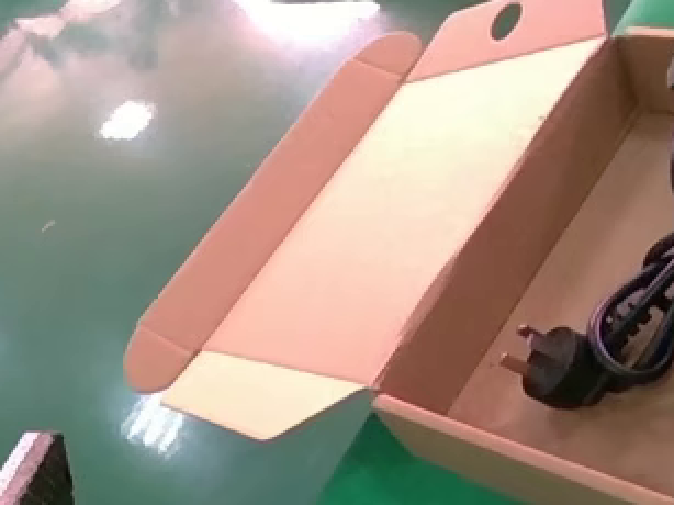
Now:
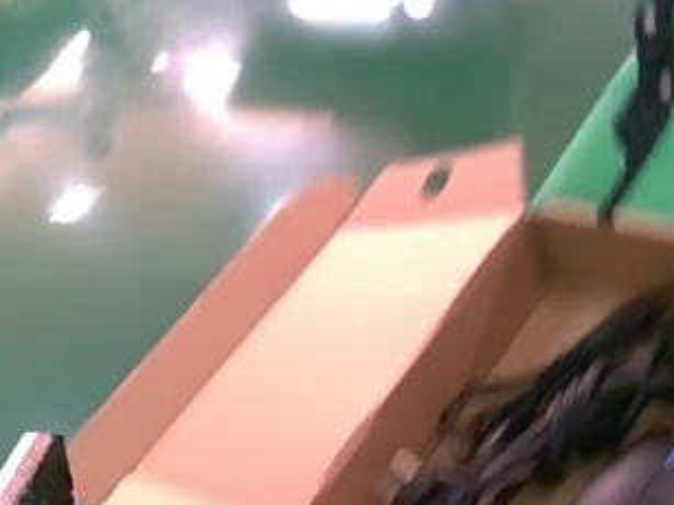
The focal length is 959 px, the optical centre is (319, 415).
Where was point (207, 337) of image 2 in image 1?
[271, 204]
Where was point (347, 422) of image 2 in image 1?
[425, 276]
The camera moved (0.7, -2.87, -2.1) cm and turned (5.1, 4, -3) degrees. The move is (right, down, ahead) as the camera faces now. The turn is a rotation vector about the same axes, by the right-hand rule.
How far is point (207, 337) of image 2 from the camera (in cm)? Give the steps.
In image 1: (271, 204)
Lens distortion: small
With the camera's turn undone = (271, 204) rotated by (-5.1, -4, 3) degrees = (214, 287)
Shift in y = 287 - 337 = -50 px
Pixels from centre = 287 - 415 = -128 px
Depth = (focal length × move down - pixels from centre × move ahead) / shift = (959 × (-2.87) - (-128) × (-2.1)) / (-50) = (-2752.33 - 268.8) / (-50) = -3021.13 / (-50) = 60.4 cm
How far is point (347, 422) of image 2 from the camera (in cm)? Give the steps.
In image 1: (425, 276)
Lens distortion: small
With the camera's turn undone = (425, 276) rotated by (-5.1, -4, 3) degrees = (362, 367)
Shift in y = 367 - 422 = -55 px
Pixels from centre = 367 - 415 = -48 px
Depth = (focal length × move down - pixels from centre × move ahead) / shift = (959 × (-2.87) - (-48) × (-2.1)) / (-55) = (-2752.33 - 100.8) / (-55) = -2853.13 / (-55) = 51.9 cm
